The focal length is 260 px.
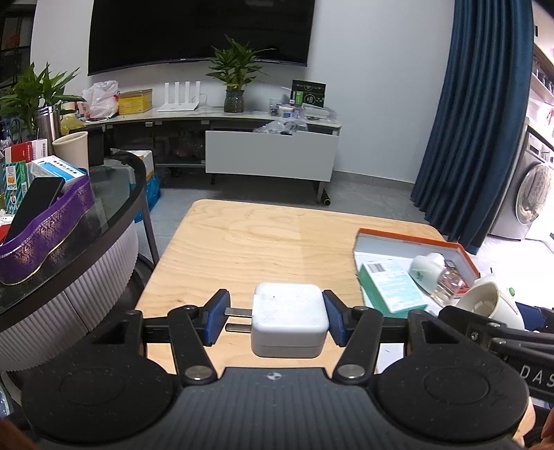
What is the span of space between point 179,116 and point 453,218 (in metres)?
1.556

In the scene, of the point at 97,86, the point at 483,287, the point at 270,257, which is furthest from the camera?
the point at 97,86

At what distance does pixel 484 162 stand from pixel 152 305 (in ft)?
4.710

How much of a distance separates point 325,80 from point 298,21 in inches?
15.86

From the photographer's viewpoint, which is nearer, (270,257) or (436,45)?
(270,257)

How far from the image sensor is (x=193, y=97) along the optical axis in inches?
50.88

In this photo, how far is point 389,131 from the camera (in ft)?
4.820

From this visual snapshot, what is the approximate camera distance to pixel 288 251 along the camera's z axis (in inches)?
16.87

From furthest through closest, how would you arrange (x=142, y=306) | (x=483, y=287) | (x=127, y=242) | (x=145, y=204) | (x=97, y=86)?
(x=97, y=86), (x=145, y=204), (x=127, y=242), (x=142, y=306), (x=483, y=287)

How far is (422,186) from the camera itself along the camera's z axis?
4.851ft

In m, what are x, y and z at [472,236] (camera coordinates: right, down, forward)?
(0.973, -0.002, 1.002)

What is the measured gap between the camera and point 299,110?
1.219 metres

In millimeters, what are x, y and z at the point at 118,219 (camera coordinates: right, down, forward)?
(-249, -26, 356)

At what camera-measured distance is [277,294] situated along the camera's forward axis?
0.133 meters

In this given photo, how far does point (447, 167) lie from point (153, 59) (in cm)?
181.3

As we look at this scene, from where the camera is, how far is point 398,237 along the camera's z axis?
0.419 meters

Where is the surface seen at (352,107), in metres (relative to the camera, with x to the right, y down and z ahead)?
(0.475, -0.796, 1.397)

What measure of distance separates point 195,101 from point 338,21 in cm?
96.7

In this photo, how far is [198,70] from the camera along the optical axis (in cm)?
122.0

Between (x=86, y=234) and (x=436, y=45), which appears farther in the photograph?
(x=436, y=45)

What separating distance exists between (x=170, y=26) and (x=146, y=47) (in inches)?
7.59

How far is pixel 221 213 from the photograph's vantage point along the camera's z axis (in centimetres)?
50.6

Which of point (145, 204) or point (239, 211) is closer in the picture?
point (239, 211)
